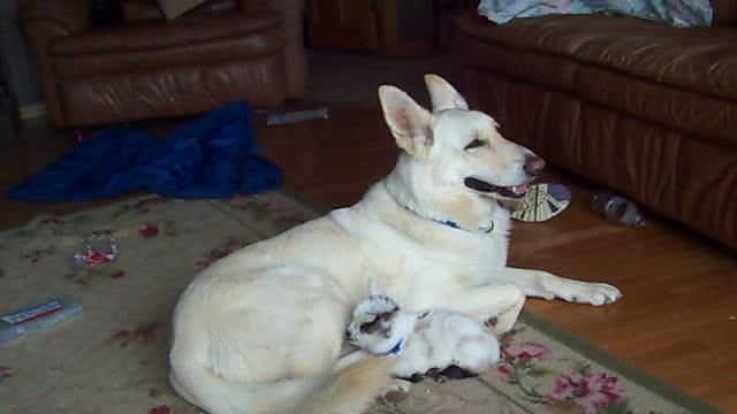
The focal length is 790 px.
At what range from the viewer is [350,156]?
146 inches

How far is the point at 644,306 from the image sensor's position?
80.5 inches

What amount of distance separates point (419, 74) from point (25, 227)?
311 cm

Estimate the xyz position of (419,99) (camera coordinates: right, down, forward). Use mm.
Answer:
(299, -628, 4629)

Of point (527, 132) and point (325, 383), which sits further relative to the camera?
point (527, 132)

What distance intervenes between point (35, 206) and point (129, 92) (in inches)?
53.3

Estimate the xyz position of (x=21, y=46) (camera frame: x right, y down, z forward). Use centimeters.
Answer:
(-229, -106, 524)

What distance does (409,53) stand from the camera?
6305mm

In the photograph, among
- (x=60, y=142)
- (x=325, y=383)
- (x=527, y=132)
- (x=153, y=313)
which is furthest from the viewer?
(x=60, y=142)

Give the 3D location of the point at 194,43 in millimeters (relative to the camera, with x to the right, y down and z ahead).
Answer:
(-982, -924, 4469)

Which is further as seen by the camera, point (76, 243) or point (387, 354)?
point (76, 243)

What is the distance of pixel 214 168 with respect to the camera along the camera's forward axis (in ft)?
11.0

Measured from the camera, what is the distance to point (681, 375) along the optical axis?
172cm

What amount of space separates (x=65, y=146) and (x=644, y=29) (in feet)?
9.96

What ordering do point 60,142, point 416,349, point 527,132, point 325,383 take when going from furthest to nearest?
point 60,142 → point 527,132 → point 416,349 → point 325,383

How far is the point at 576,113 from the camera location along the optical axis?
9.50 ft

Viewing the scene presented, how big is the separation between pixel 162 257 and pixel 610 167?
1.55 metres

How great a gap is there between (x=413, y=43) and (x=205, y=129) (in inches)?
120

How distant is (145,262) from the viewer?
103 inches

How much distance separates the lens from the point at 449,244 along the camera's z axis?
1.89 m

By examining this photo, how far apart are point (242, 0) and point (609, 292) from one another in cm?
331

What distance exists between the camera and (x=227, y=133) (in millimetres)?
3623

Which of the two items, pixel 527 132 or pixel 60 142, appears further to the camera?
pixel 60 142
